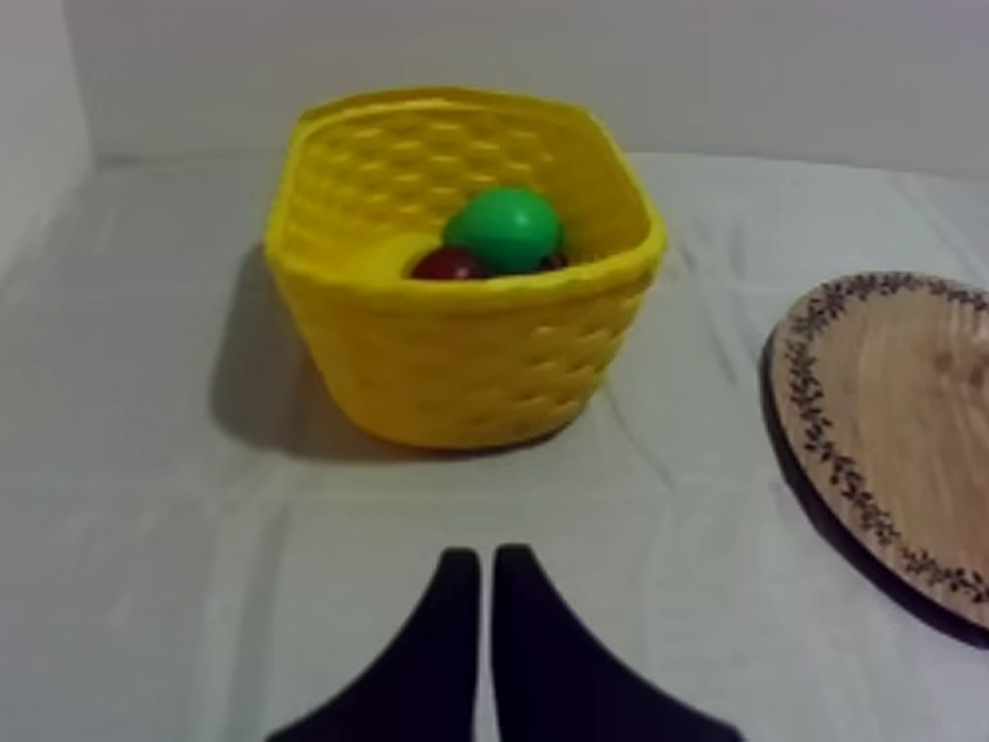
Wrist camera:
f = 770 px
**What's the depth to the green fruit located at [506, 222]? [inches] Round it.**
about 17 in

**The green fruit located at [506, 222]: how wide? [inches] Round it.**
about 2 in

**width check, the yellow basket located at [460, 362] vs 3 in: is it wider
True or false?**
true

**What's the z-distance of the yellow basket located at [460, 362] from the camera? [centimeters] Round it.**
about 32 cm

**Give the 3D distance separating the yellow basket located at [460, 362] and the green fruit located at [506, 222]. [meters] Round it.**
about 0.14 m

